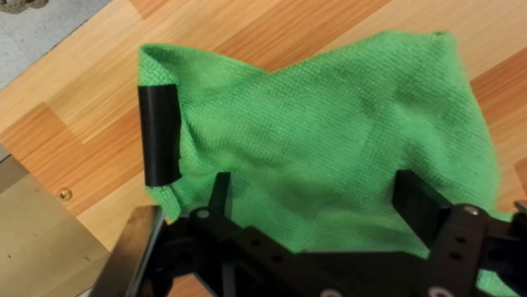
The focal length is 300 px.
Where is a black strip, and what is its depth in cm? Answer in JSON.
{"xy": [160, 136], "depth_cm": 14.8}
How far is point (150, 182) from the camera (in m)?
0.15
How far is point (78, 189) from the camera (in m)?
0.18
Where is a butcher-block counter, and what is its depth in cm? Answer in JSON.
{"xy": [95, 87], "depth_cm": 16.4}
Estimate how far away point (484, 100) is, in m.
0.15
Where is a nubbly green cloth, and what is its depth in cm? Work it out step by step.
Pixel: (313, 124)
Opposite edges: (180, 156), (490, 139)
Apparent size = sqrt((490 - 180)^2 + (156 - 139)^2) = 310 px
Real size: about 15.2 cm
Distance from the camera = focal length * real size / apparent size = 300 * 15.2 / 310 = 14.7 cm
